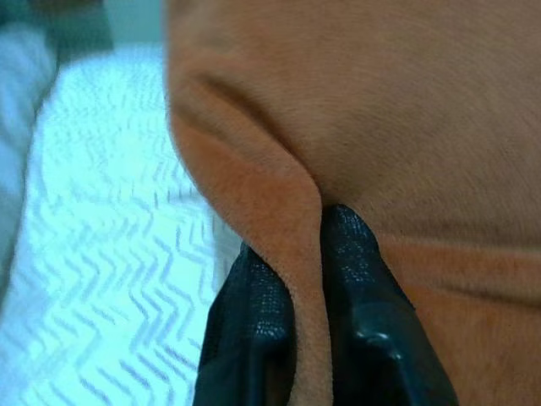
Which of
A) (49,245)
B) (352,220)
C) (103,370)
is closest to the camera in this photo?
(352,220)

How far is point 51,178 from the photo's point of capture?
1.468 ft

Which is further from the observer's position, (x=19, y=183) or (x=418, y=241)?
(x=19, y=183)

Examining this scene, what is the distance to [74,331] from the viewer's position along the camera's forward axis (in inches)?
12.33

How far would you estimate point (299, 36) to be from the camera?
0.306ft

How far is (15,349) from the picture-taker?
0.304 m

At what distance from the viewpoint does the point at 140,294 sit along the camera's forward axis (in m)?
0.342

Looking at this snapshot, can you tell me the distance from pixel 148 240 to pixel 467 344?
36.0 cm

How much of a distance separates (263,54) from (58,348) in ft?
1.076

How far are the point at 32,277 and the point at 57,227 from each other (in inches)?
2.75

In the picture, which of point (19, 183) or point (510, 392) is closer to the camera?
point (510, 392)

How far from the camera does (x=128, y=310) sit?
32.9cm

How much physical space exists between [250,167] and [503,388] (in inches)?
2.99

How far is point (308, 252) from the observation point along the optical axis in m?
0.066

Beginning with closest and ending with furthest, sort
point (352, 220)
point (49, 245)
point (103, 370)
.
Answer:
point (352, 220) → point (103, 370) → point (49, 245)

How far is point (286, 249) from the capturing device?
0.213 feet

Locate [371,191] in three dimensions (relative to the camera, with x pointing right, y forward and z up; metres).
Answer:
(0.026, 0.091, 0.003)

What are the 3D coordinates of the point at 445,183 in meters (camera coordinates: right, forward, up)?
(0.045, 0.089, 0.005)

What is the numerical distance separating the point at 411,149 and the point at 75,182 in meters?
0.466

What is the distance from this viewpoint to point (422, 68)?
0.288ft

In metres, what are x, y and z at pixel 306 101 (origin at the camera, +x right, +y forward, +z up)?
(0.009, 0.089, 0.026)
